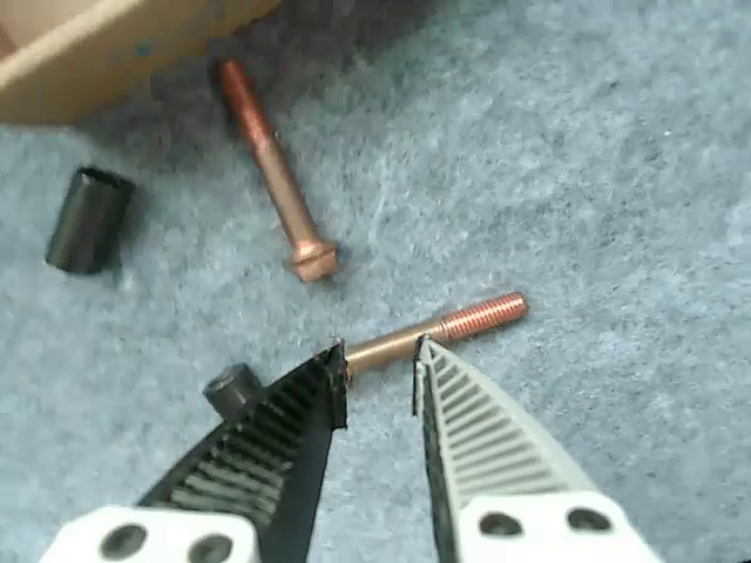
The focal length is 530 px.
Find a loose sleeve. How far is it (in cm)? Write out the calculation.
Position in the image: (88, 219)
Edge pixels: (72, 274), (107, 172)
Apparent span = √((107 − 72)² + (274 − 172)²) = 108 px
Actual span ≈ 3.5 cm
Depth = focal length × actual span / apparent span = 530 × 3.5 / 108 = 17.2 cm
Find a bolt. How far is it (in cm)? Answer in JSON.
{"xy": [458, 320], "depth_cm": 18.1}
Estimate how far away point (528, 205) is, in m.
0.176
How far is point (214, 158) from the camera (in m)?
0.177
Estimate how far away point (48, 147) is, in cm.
17.9
